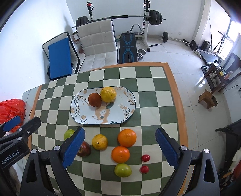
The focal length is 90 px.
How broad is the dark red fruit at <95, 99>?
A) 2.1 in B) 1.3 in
A)

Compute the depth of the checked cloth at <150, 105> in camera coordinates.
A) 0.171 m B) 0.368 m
B)

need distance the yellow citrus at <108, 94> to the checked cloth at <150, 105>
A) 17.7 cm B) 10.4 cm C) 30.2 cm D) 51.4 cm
A)

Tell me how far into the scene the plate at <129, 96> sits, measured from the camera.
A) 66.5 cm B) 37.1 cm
B)

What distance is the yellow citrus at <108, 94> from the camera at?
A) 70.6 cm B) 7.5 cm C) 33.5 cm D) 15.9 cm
C)

